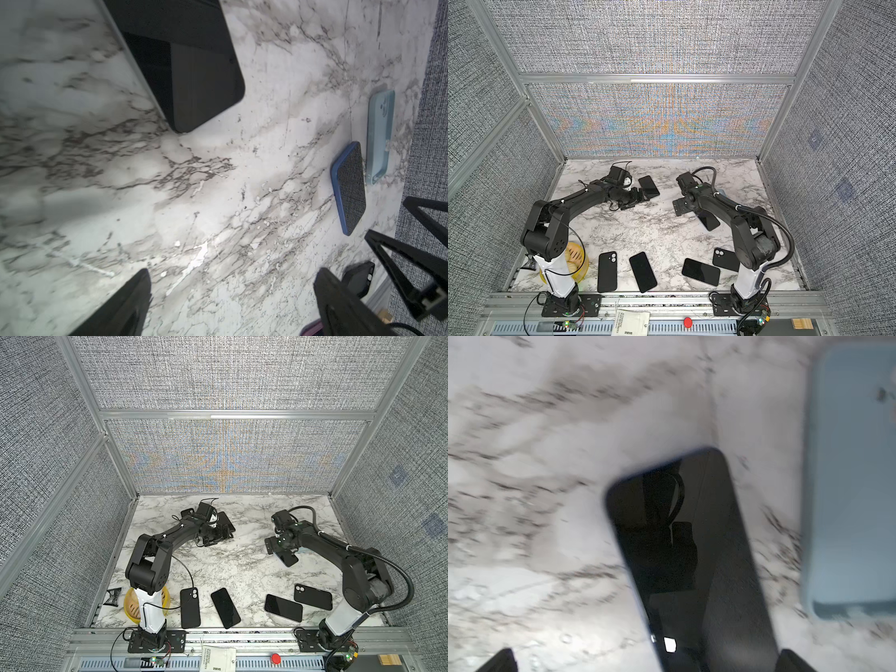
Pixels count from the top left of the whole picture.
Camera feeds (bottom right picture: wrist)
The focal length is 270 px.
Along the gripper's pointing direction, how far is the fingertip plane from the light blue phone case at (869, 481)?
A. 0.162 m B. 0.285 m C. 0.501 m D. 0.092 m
D
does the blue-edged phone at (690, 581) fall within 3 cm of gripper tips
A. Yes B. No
B
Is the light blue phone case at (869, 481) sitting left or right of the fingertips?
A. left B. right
B
